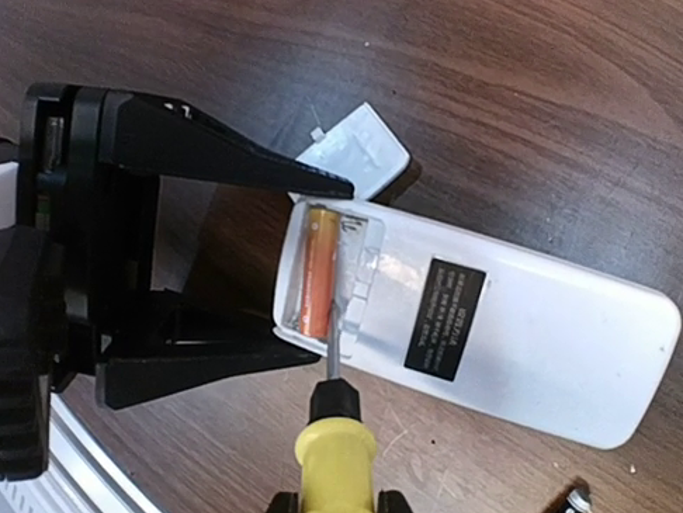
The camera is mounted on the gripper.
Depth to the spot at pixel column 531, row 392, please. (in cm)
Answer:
About 13.4 centimeters.
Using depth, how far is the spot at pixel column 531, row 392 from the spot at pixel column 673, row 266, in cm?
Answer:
About 7.4 centimeters apart.
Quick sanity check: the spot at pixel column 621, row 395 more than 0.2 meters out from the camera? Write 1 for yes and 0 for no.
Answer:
0
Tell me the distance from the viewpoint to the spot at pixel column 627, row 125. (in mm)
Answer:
Around 153 millimeters.
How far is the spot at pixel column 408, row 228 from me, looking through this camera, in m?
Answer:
Approximately 0.142 meters.
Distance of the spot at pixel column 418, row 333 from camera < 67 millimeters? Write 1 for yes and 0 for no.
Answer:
0
